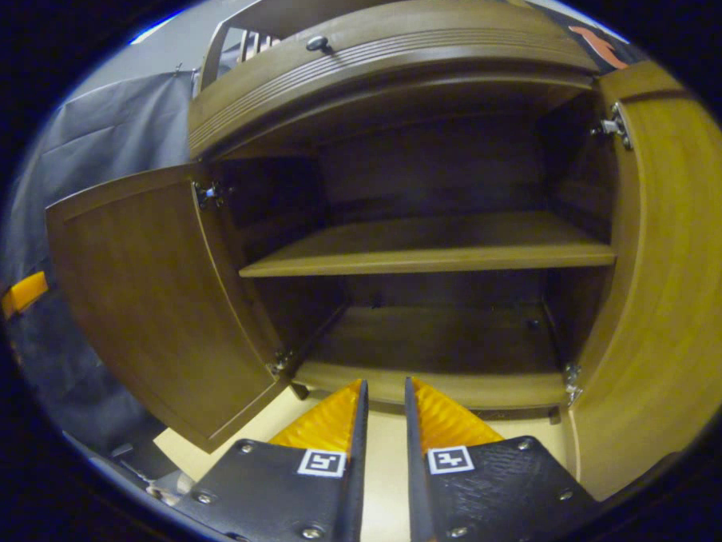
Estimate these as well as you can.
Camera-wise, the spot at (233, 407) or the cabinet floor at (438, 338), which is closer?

the spot at (233, 407)

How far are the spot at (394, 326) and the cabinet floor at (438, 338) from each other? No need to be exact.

5 inches

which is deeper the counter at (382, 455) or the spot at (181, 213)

the counter at (382, 455)

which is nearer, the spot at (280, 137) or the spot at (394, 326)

the spot at (280, 137)

